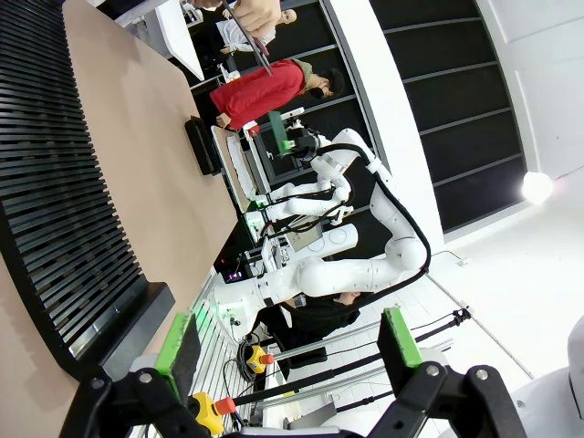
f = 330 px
How much farther than pixel (546, 327) is pixel (422, 220) from the camera? A rough figure will do.
Answer:
2.5 metres
what's the real distance pixel (416, 78) to pixel (457, 114)
A rough figure will do.
Answer:
0.9 metres
Which is the more faraway one, pixel (523, 342) or pixel (416, 78)?
Answer:
pixel (416, 78)
Report the point-to-point distance between pixel (523, 342) and pixel (422, 220). A rough figure will do.
Answer:
2.8 metres
Depth reading at pixel (392, 92)? A rough figure will do.
Answer:
4.5 metres
